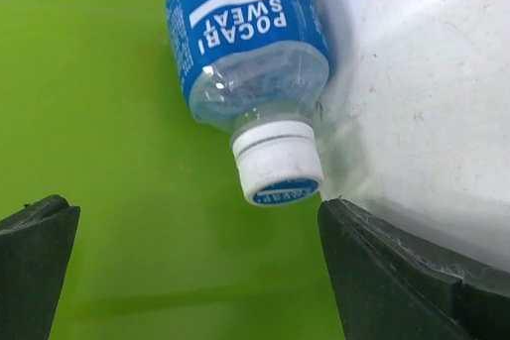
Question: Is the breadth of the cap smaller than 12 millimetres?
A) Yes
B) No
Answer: B

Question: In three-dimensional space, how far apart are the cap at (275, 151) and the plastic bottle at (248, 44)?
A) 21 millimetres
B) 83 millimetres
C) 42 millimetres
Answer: C

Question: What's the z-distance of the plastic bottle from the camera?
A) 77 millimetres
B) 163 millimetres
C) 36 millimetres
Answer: B

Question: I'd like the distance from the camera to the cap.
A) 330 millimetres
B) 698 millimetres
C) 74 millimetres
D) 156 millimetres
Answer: D

